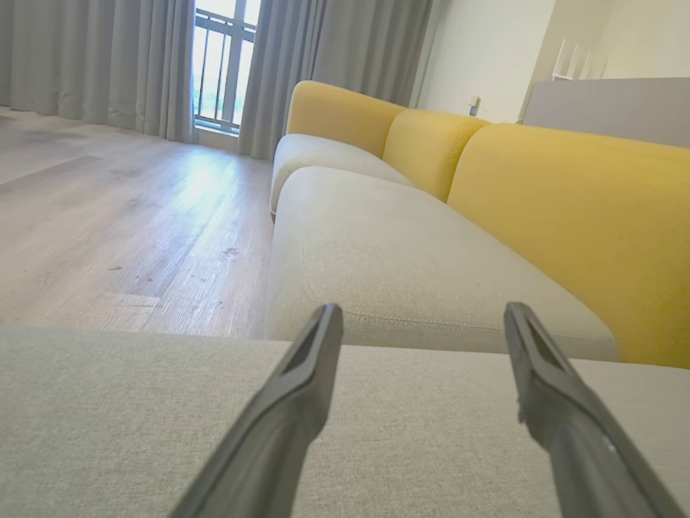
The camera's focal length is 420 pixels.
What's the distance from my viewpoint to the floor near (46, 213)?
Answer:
Around 154 centimetres
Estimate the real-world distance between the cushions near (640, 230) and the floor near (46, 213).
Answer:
Around 175 centimetres
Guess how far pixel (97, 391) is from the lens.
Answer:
Around 27 centimetres
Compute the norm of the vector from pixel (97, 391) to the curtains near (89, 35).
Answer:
Around 367 centimetres
